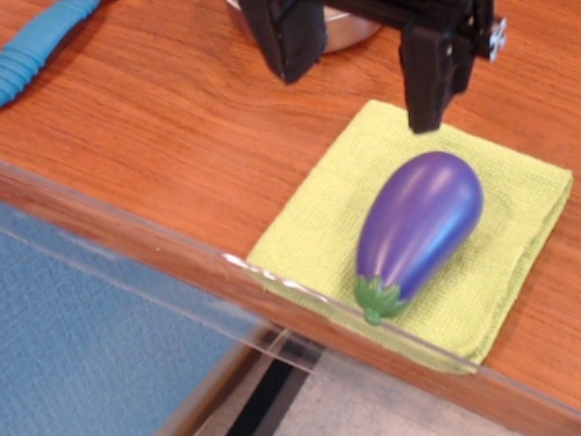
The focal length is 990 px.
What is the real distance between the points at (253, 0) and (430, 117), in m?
0.070
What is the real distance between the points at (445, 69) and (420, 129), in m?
0.034
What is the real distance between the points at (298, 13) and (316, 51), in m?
0.023
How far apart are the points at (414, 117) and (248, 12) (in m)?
0.066
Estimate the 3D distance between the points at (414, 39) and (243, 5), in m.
0.068
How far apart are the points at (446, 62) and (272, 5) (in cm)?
6.6
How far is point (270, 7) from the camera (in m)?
0.327
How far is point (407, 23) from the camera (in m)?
0.298
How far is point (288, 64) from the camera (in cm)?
34.8
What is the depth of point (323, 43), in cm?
36.4
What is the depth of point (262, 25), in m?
0.333
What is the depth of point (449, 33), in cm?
29.4
